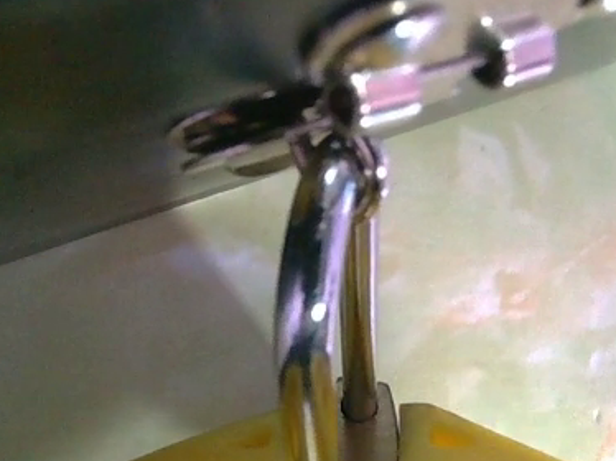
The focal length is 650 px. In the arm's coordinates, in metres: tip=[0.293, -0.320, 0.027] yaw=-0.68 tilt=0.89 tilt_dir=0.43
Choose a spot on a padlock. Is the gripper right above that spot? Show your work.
Padlock: pixel (376, 455)
Spot straight below the gripper: (345, 401)
Offset right in the image: about -0.003 m
Offset up in the image: about -0.005 m
Image right, in the arm's axes = (cos(yaw), sin(yaw)) = (cos(-0.68), sin(-0.68)) = (0.778, -0.629)
Image up, in the arm's axes = (-sin(yaw), cos(yaw)) = (0.629, 0.778)
Move = offset right * image right + offset up * image up = -0.003 * (0.778, -0.629) + (-0.005) * (0.629, 0.778) = (-0.005, -0.002) m
Goal = tip + move = (0.293, -0.320) + (-0.005, -0.002) = (0.288, -0.322) m
Distance to move = sqrt((-0.005)^2 + (-0.002)^2) = 0.005 m
Lined up (within 0.02 m)? 0.005 < 0.02, so yes
